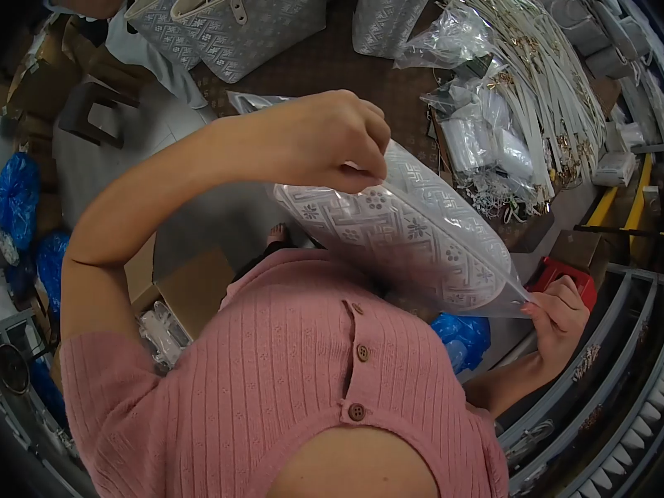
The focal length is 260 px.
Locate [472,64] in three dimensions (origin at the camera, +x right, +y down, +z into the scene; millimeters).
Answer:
(339, -458, 431)

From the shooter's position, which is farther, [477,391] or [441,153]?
[441,153]

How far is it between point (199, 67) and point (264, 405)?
73.0 cm

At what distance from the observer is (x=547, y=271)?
4.294 feet

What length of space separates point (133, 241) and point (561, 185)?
1043 millimetres

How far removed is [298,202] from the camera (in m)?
0.240

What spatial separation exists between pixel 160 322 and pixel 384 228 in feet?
3.746

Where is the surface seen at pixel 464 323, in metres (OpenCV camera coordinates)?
(0.647, 0.368, 1.095)

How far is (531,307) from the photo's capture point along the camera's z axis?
0.197 metres

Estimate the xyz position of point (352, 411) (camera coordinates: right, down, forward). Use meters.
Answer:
(0.012, 0.105, 0.141)

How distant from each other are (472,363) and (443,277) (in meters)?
1.396

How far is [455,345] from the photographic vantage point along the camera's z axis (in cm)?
123.5

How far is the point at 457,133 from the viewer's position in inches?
20.20

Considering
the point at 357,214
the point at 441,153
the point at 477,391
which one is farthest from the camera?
the point at 441,153

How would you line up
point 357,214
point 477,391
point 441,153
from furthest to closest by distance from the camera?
1. point 441,153
2. point 477,391
3. point 357,214

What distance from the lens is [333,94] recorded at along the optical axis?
13.5 cm

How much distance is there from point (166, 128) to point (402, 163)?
1.502 m

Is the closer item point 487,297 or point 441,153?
point 487,297

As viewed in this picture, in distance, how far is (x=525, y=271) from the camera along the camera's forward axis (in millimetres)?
1418

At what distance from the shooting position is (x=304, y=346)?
6.41 inches

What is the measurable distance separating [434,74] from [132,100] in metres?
1.760

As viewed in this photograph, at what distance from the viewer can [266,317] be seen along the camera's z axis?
170 millimetres
